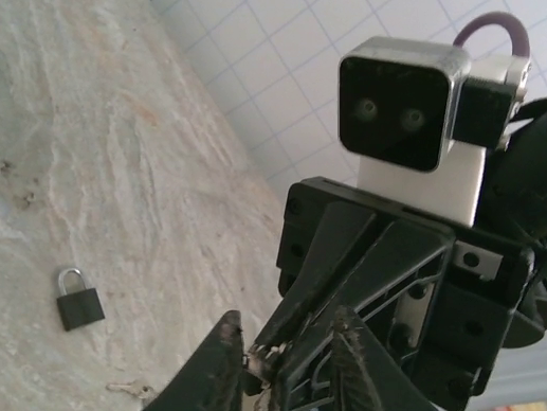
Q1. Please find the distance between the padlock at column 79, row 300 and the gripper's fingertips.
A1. 29.8cm

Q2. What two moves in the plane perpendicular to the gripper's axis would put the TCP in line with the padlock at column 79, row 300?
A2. 16.8cm to the left, 16.2cm down

